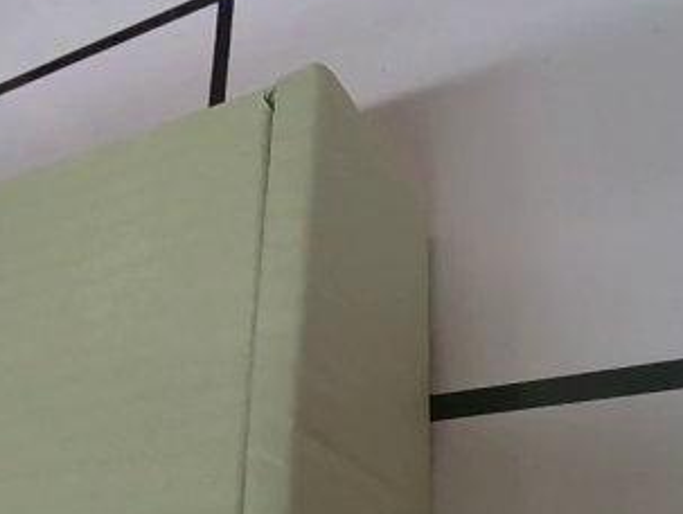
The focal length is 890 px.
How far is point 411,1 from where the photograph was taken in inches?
6.62

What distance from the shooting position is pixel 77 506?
0.333 ft

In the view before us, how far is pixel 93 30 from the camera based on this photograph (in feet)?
0.695

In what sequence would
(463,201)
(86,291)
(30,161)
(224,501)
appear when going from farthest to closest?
(30,161) > (463,201) > (86,291) > (224,501)

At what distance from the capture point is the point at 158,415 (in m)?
0.103

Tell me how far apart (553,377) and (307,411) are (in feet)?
0.129

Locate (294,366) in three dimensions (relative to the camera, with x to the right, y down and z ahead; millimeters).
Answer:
(-5, 12, 100)

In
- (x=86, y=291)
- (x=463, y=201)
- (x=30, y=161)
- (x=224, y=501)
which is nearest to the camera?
(x=224, y=501)

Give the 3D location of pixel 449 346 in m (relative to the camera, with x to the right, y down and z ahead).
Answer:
(0.015, 0.013, 0.131)

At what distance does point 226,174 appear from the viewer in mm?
117

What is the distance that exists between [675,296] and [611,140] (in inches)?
1.06

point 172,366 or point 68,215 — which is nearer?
point 172,366

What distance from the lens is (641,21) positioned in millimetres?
144

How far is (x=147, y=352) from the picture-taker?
0.108 metres

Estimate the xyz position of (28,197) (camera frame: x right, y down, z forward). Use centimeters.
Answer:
(-4.8, -0.9, 13.4)

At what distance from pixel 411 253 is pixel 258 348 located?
0.041m

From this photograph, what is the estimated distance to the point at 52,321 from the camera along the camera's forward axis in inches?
4.64

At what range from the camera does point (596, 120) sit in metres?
0.139

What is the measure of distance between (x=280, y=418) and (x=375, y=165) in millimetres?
48

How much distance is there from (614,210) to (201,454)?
0.225ft

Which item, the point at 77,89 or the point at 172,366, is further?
the point at 77,89

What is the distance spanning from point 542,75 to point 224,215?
6.1 cm

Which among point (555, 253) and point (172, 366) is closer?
point (172, 366)
